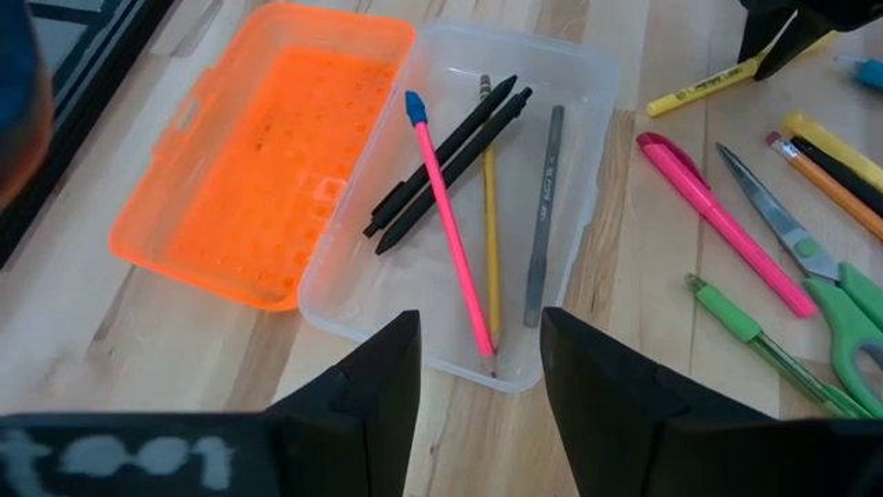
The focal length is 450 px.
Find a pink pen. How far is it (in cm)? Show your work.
Location: (716, 221)
Opposite edges: (645, 132), (811, 315)
Size in pixels = √((811 - 645)² + (315 - 132)²) = 247 px
Real size ≈ 13.9 cm
Depth = focal length × real size / size in pixels = 450 × 13.9 / 247 = 25.3 cm
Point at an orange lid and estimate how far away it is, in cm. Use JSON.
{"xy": [262, 166], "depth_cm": 31.1}
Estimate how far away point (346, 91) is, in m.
0.329
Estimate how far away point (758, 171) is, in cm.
27.4
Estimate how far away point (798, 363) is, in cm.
22.6
